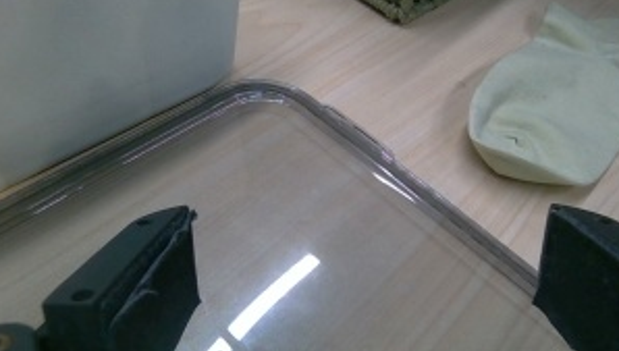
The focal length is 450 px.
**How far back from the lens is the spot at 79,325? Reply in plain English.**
Looks like 6.2cm.

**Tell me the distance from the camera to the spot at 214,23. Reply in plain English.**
Its depth is about 18.0cm.

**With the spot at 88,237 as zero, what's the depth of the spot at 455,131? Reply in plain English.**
The gap is 6.2cm.

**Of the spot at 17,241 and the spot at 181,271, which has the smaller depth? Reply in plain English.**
The spot at 181,271, it seems.

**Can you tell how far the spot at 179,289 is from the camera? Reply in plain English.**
That's 8.8cm.

